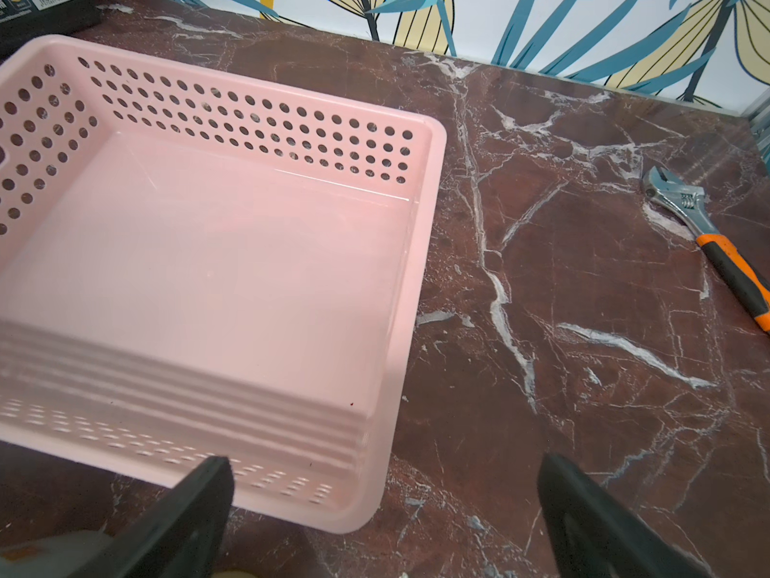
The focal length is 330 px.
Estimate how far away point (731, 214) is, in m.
0.344
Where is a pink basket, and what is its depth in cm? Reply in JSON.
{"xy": [178, 267], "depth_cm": 27.6}
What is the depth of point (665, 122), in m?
0.399
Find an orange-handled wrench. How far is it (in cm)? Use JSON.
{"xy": [668, 192], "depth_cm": 33.5}
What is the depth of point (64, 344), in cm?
24.5
